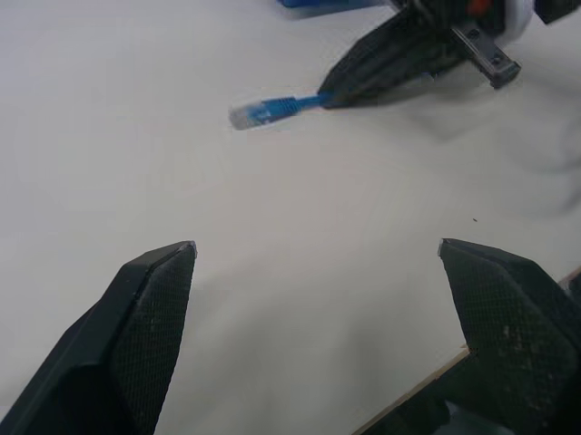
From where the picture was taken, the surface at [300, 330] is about 14.1 centimetres away.
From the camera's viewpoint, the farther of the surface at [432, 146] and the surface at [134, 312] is the surface at [432, 146].
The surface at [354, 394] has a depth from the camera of 13.5 centimetres.
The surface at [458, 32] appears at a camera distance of 18.9 centimetres.
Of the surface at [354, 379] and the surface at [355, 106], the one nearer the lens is the surface at [354, 379].
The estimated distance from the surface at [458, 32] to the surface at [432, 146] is 6.6 centimetres.
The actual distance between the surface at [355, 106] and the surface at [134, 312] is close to 20.9 centimetres.
